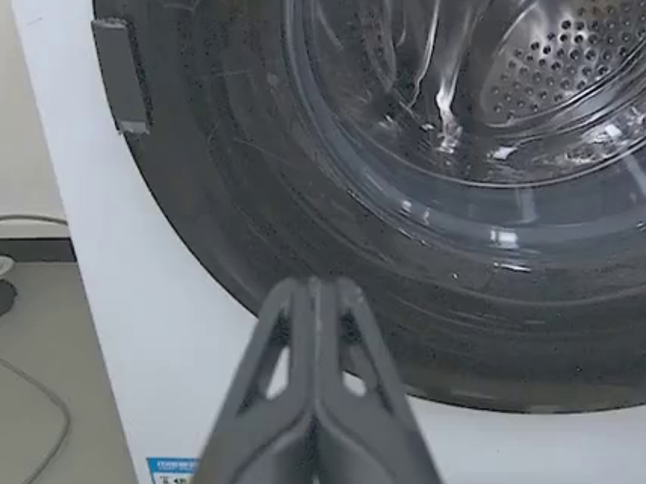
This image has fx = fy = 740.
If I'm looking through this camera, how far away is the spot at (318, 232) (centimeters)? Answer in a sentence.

The spot at (318, 232) appears at a camera distance of 46.1 centimeters.

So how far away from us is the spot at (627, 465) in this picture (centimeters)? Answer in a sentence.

The spot at (627, 465) has a depth from the camera of 58.0 centimeters.

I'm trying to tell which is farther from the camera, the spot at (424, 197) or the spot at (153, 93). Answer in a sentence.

In terms of distance to the camera, between the spot at (424, 197) and the spot at (153, 93) the larger belongs to the spot at (424, 197).

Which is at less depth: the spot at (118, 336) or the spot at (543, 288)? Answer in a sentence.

Between the spot at (543, 288) and the spot at (118, 336), the nearer to the camera turns out to be the spot at (543, 288).

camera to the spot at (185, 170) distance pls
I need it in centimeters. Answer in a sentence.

In camera coordinates, the spot at (185, 170) has a depth of 43.8 centimeters.

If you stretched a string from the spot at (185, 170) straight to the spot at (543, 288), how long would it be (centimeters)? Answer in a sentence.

The spot at (543, 288) lies at a distance from the spot at (185, 170) of about 23.6 centimeters.

